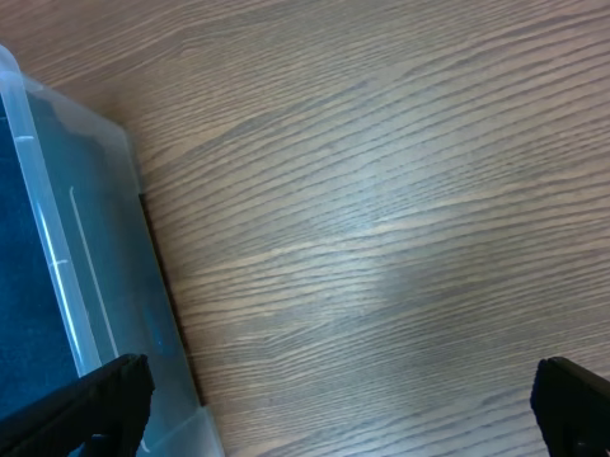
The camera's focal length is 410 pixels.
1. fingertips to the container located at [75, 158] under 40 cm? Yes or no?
Yes.
